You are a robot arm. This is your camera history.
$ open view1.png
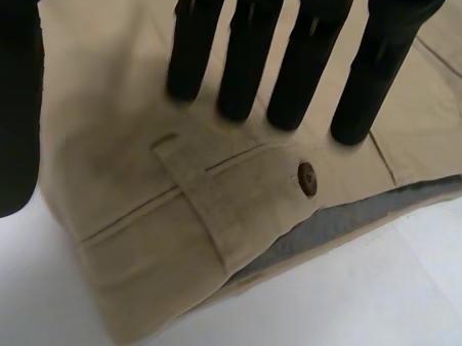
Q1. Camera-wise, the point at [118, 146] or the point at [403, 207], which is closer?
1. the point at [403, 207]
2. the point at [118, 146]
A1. 2

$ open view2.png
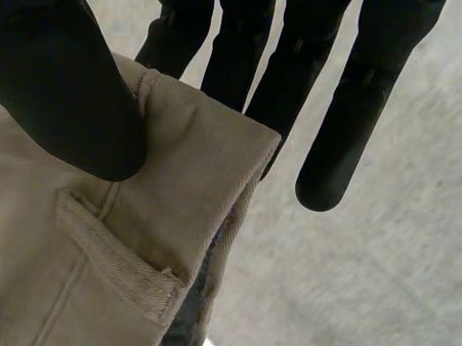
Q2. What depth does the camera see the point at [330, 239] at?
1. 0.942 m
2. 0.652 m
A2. 2

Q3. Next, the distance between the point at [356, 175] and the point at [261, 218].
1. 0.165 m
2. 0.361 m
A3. 1

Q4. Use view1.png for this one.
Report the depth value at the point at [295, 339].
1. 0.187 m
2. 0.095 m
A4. 1

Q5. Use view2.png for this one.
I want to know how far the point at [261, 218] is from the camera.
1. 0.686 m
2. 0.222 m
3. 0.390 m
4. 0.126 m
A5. 1

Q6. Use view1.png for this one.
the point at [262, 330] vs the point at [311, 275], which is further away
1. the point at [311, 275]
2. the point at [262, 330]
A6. 1

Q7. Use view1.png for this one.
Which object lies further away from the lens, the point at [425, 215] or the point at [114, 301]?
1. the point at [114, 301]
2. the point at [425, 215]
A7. 2

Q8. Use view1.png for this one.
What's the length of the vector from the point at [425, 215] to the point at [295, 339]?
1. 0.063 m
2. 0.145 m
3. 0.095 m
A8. 2

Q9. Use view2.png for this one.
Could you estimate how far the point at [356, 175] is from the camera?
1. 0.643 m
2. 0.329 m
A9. 1

